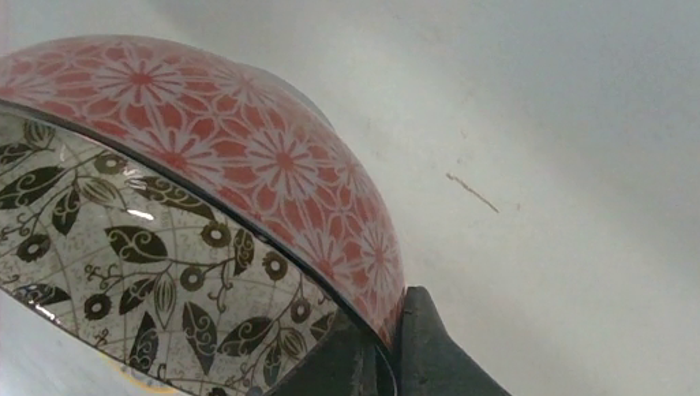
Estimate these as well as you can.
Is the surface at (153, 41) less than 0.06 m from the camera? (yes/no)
No.
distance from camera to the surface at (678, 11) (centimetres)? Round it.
17 cm.
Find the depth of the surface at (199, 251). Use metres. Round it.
0.18 m.
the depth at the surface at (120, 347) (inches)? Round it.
7 in.
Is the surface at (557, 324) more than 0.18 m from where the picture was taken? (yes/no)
Yes.
